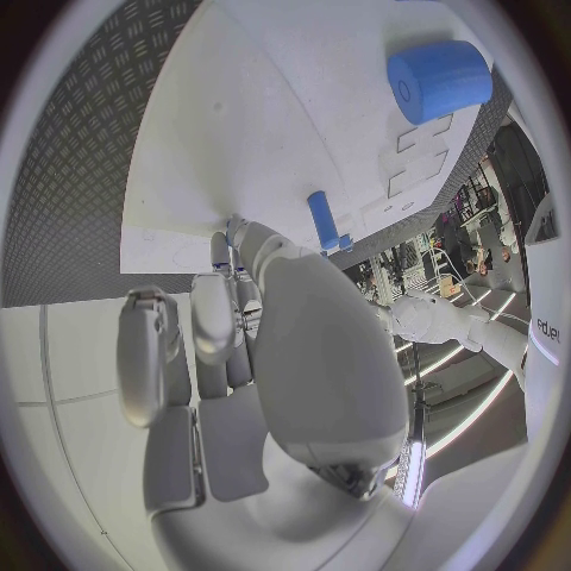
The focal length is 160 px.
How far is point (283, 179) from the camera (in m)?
0.10
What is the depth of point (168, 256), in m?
0.17
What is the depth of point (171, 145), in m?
0.06
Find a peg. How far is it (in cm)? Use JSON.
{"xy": [322, 219], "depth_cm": 12.2}
